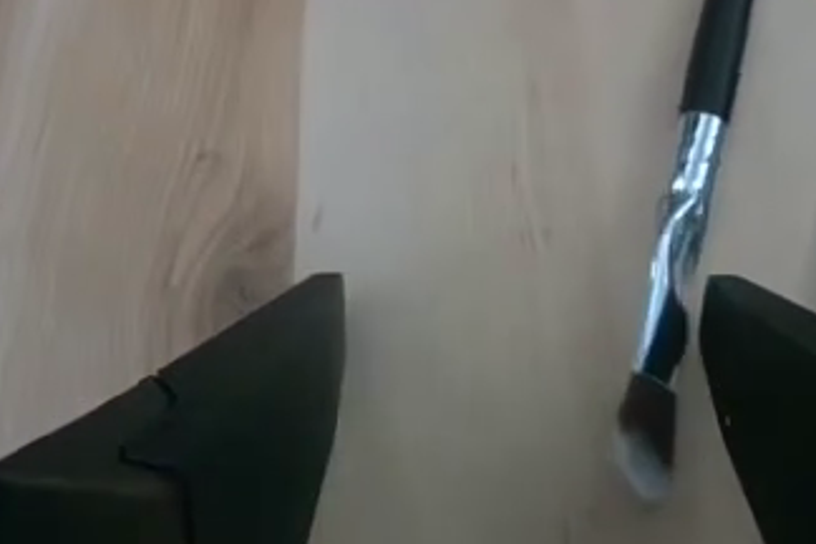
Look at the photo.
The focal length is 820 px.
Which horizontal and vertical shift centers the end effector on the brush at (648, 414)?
1.4cm right and 1.2cm down.
